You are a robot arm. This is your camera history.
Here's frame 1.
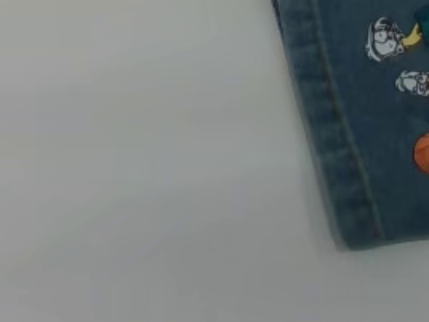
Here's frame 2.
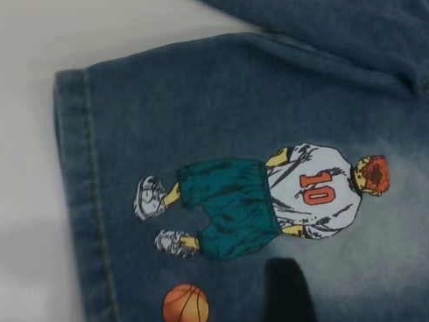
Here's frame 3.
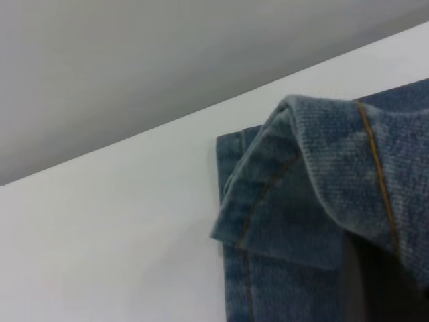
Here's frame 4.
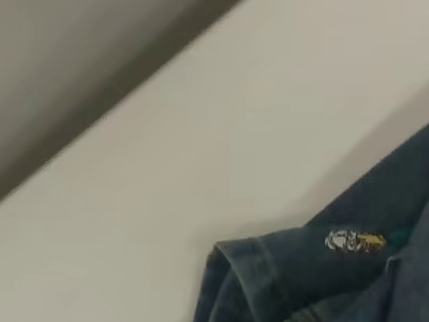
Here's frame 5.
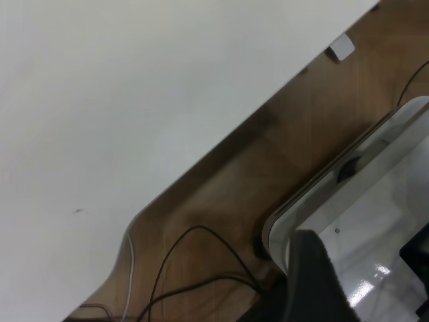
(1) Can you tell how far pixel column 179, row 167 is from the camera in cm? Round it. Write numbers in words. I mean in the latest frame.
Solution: Thirty-three centimetres
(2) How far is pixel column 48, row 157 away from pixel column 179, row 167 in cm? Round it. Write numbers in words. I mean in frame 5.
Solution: Eleven centimetres
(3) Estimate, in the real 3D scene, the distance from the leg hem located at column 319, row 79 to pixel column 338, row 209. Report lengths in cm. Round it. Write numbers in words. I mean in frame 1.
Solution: Seven centimetres
